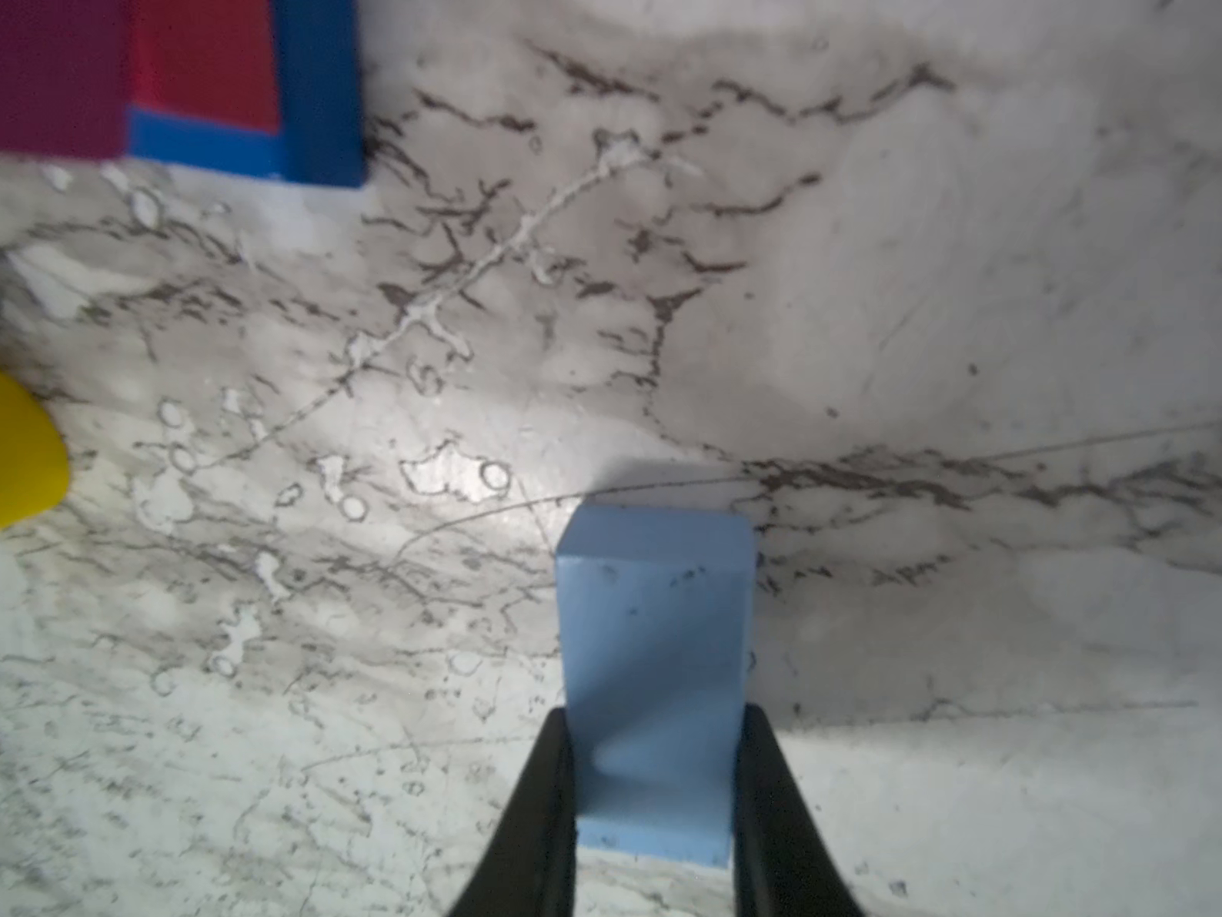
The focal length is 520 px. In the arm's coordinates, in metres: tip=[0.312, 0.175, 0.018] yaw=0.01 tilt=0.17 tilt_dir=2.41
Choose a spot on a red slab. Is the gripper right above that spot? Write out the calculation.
Red slab: at (201, 43)
Going straight down, the gripper lands at: (655, 738)
Offset right in the image: about -0.040 m
Offset up in the image: about 0.096 m
Image right, in the arm's axes = (cos(yaw), sin(yaw)) = (cos(0.01), sin(0.01)) = (1.000, 0.010)
Image up, in the arm's axes = (-sin(yaw), cos(yaw)) = (-0.010, 1.000)
Move = offset right * image right + offset up * image up = -0.040 * (1.000, 0.010) + 0.096 * (-0.010, 1.000) = (-0.041, 0.096) m
Target = tip + move = (0.312, 0.175) + (-0.041, 0.096) = (0.271, 0.271) m
Distance to move = sqrt((-0.041)^2 + 0.096^2) = 0.104 m
Lined up (within 0.02 m)? 0.104 >= 0.02, so no
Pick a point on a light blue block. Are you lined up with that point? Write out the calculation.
Light blue block: at (653, 569)
Going straight down, the gripper lands at: (655, 738)
Offset right in the image: about 0.000 m
Offset up in the image: about 0.039 m
Image right, in the arm's axes = (cos(yaw), sin(yaw)) = (cos(0.01), sin(0.01)) = (1.000, 0.010)
Image up, in the arm's axes = (-sin(yaw), cos(yaw)) = (-0.010, 1.000)
Move = offset right * image right + offset up * image up = 0.000 * (1.000, 0.010) + 0.039 * (-0.010, 1.000) = (0.000, 0.039) m
Target = tip + move = (0.312, 0.175) + (0.000, 0.039) = (0.312, 0.214) m
Distance to move = sqrt(0.000^2 + 0.039^2) = 0.039 m
Lined up (within 0.02 m)? 0.039 >= 0.02, so no
